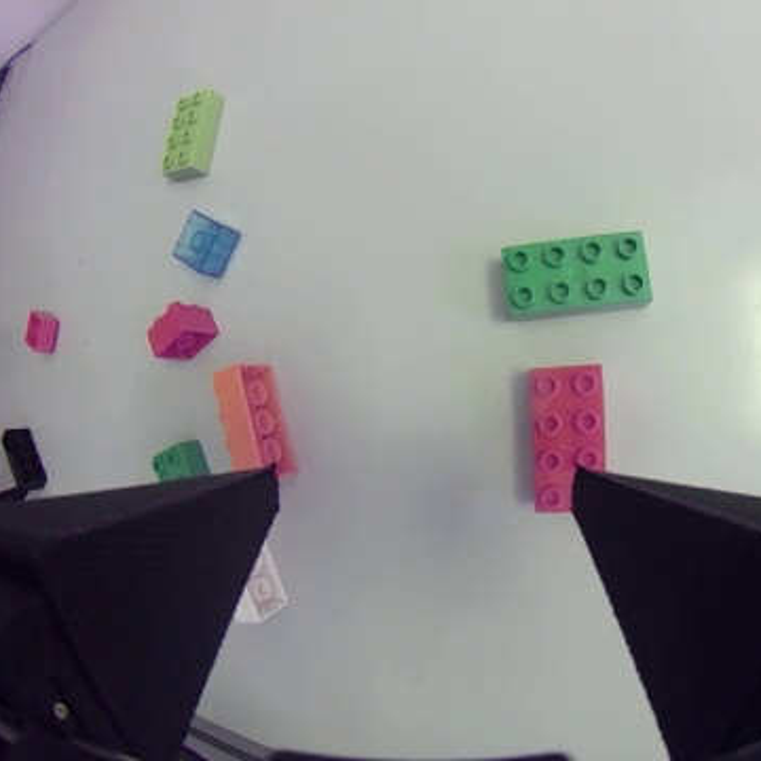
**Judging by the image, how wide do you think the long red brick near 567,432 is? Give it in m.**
0.032 metres.

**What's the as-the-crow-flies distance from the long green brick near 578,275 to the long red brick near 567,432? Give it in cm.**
6.6 centimetres.

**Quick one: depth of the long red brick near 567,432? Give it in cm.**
19.4 centimetres.

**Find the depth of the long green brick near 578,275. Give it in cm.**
19.7 centimetres.

